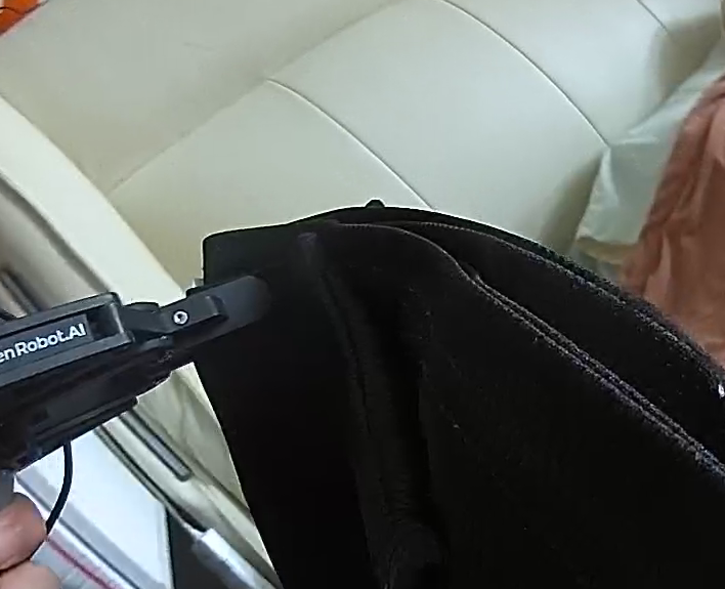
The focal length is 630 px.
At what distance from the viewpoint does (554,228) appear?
68.9 cm

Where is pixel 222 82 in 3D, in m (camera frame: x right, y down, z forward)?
(-0.157, -0.238, 0.682)

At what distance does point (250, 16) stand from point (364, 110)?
18.0 centimetres

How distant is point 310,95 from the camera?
0.69m

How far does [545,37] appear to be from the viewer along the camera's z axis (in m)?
0.74

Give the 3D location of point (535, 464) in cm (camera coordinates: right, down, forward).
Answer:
(2.2, 2.2, 7.9)

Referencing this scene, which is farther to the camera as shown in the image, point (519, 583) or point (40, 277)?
point (40, 277)

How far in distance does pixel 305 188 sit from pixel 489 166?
0.20m

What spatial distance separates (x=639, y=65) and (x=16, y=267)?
2.479ft

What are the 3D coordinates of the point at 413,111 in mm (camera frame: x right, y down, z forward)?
(50, -203, 693)

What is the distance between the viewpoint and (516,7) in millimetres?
747

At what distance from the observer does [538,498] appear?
7.8cm

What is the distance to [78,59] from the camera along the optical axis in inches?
25.18

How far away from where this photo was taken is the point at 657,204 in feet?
1.62

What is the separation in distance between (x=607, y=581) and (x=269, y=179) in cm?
62.5

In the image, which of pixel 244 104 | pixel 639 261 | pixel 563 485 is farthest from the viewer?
pixel 244 104

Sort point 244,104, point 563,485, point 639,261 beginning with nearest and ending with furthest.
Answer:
point 563,485, point 639,261, point 244,104

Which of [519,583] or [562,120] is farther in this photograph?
[562,120]

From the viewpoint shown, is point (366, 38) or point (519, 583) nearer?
point (519, 583)

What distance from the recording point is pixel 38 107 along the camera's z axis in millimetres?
625

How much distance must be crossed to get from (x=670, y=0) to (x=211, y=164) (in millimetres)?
670

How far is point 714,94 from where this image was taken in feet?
1.82

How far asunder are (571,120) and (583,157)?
0.159 ft
